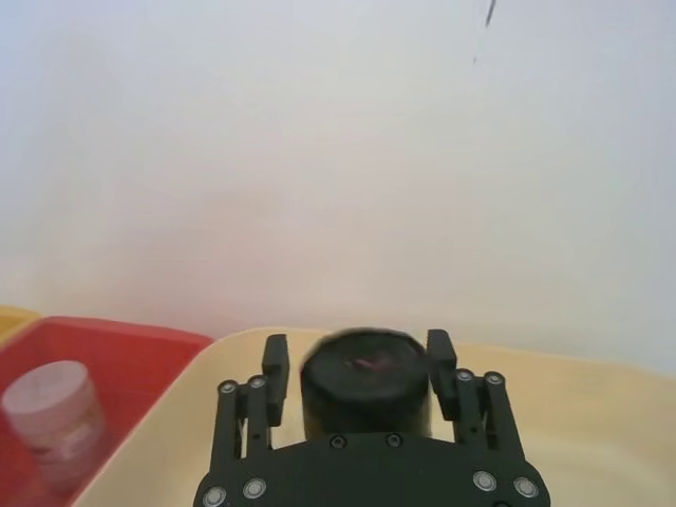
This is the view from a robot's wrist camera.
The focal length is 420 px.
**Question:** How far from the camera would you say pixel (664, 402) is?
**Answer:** ~25.7 cm

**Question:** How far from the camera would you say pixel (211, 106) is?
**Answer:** ~31.5 cm

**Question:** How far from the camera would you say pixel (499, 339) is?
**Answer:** ~33.0 cm

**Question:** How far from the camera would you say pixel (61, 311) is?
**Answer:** ~45.3 cm

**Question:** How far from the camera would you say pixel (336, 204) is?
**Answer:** ~32.2 cm

